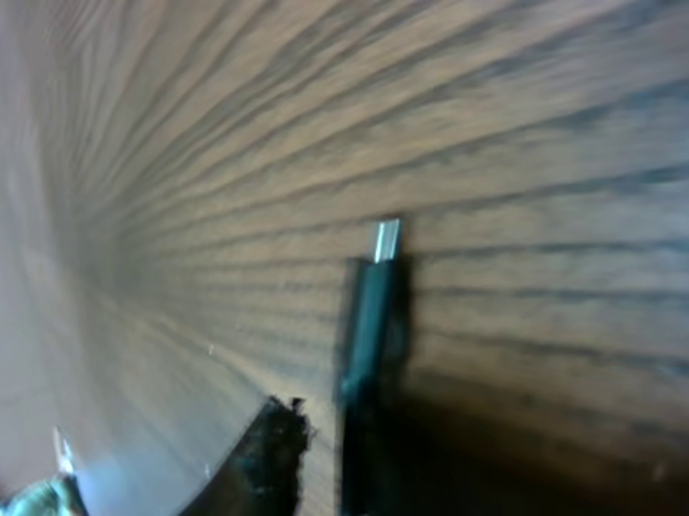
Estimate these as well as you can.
Q: Who's closer to the camera, the spot at x=115, y=141 or the spot at x=534, y=188?
1: the spot at x=115, y=141 2: the spot at x=534, y=188
A: 2
Q: Who's closer to the camera, the spot at x=294, y=177 or the spot at x=625, y=478?
1: the spot at x=625, y=478 2: the spot at x=294, y=177
A: 1
Q: Who's closer to the camera, the spot at x=111, y=115 or the spot at x=399, y=185?
1: the spot at x=399, y=185 2: the spot at x=111, y=115
A: 1
Q: Depth estimate for the spot at x=577, y=346, please.
1: 42 mm 2: 95 mm 3: 143 mm 4: 63 mm
A: 4
